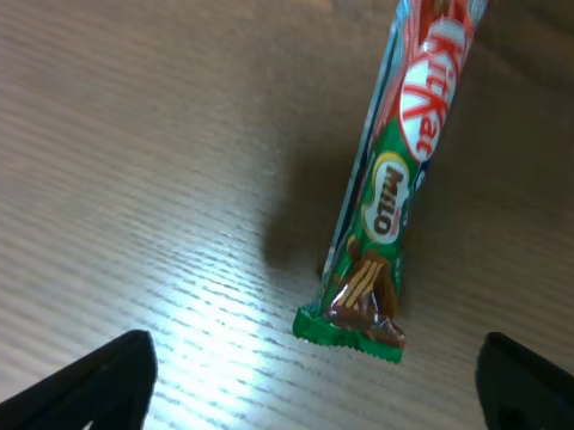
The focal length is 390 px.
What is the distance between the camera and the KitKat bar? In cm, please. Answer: 12.4 cm
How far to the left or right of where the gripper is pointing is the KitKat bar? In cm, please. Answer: right: 1.2 cm
